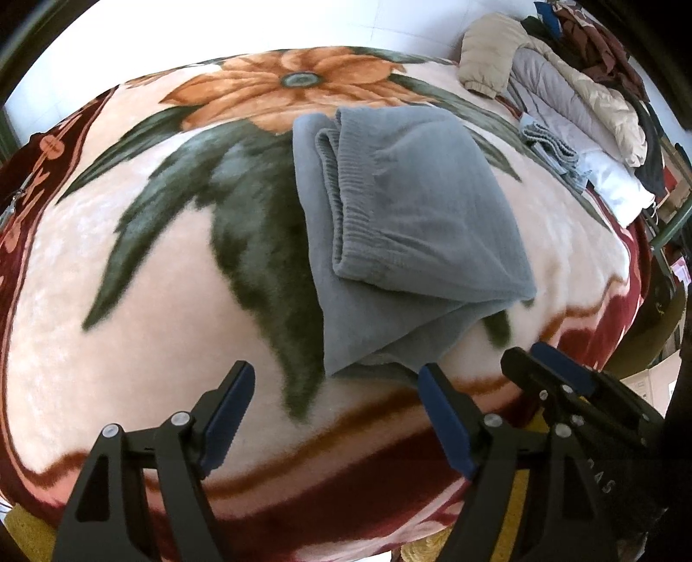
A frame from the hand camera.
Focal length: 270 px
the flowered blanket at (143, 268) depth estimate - 15.3 cm.
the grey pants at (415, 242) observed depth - 13.8 cm.
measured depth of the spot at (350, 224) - 13.0 cm.
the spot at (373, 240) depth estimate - 13.1 cm.
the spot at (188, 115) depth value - 29.3 cm.
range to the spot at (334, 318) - 12.9 cm.
